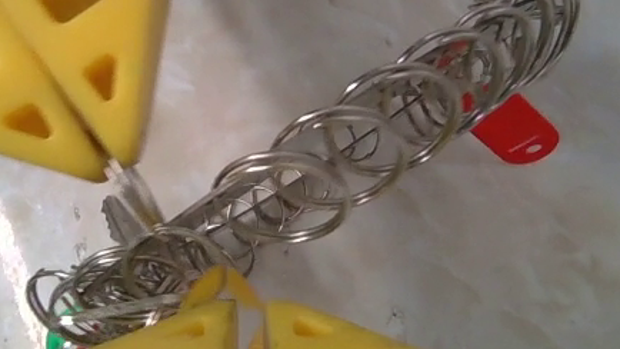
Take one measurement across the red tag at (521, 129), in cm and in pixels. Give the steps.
Actual span ≈ 2.2 cm
Endpoints: (497, 156), (539, 111)
Span in the image = √((539 − 497)² + (156 − 111)²) = 62 px
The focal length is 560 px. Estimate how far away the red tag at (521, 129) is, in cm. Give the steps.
Depth = focal length × actual span ÷ span in the image = 560 × 2.2 ÷ 62 = 19.9 cm
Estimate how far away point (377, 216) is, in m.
0.215
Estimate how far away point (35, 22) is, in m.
0.075
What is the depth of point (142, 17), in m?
0.080
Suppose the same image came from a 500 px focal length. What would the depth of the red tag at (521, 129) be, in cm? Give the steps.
Depth = focal length × actual span ÷ span in the image = 500 × 2.2 ÷ 62 = 17.7 cm
